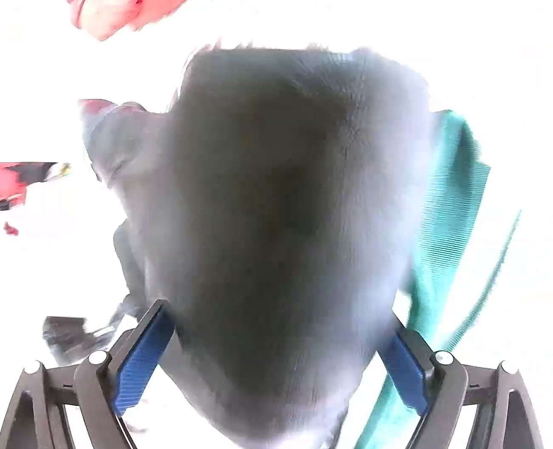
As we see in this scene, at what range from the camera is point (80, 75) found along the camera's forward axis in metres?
0.830

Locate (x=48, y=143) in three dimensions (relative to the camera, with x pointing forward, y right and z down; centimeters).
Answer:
(82.2, -103.7, -38.1)

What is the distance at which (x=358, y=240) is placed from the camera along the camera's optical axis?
0.083 metres

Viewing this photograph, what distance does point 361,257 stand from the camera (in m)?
0.084

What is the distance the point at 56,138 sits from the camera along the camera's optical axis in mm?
843

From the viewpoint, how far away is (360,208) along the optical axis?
82 millimetres

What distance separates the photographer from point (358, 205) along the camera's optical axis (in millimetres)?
82

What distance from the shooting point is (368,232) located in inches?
3.27

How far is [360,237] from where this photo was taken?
3.28 inches

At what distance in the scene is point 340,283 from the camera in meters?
0.085
